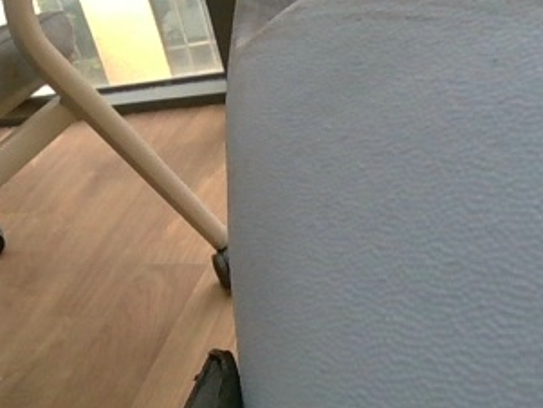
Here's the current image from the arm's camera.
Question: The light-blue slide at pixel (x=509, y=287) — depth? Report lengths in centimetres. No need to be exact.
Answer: Looks like 6 centimetres.

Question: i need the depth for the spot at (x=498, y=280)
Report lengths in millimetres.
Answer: It's roughly 64 millimetres from the lens.

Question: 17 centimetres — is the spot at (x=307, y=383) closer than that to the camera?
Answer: yes

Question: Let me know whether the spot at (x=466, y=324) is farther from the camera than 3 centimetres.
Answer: yes

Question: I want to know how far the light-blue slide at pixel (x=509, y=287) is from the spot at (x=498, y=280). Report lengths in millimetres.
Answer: About 1 millimetre, straight-line.

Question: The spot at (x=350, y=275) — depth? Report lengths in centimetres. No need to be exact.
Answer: I'd say 7 centimetres.

